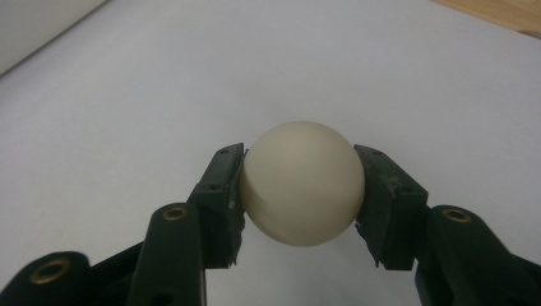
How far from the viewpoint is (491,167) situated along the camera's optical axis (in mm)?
185

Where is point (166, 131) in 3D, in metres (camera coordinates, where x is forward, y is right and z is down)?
(0.218, -0.081, -0.016)

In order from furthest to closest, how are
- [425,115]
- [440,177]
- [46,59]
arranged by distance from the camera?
[46,59] > [425,115] > [440,177]

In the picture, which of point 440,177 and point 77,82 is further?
point 77,82

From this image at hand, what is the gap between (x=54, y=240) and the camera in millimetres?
187

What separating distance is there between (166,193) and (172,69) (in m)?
0.115

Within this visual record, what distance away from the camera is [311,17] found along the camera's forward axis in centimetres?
26.2

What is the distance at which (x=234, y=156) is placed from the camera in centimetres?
9.3

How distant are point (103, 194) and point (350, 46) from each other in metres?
0.230

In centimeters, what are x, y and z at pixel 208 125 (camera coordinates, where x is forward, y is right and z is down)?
(21.7, -4.8, -2.1)

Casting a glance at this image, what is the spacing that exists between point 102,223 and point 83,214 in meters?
0.017

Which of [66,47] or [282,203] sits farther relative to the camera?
[66,47]

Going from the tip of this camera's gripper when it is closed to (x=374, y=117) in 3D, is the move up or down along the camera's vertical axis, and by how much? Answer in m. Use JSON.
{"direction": "up", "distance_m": 0.033}

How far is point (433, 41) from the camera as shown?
9.35 inches

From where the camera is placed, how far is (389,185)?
0.243 feet

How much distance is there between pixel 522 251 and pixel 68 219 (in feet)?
0.954

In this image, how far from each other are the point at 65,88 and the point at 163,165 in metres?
0.130

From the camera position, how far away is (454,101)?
8.26 inches

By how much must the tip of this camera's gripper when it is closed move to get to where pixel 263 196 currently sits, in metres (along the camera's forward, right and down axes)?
(-0.028, -0.011, 0.007)

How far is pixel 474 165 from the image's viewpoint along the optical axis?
18.7 cm

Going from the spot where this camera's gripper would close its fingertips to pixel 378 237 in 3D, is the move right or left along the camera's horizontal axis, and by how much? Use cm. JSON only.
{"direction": "right", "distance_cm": 2.2}

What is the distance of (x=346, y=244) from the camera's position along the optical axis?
0.172m

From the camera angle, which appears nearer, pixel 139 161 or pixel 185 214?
pixel 185 214

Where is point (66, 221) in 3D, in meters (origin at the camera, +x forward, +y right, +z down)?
(0.192, -0.142, 0.048)

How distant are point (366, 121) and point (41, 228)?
24.4 centimetres

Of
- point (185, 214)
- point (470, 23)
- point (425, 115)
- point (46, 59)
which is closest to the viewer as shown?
point (185, 214)

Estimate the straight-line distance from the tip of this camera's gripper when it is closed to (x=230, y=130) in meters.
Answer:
0.111
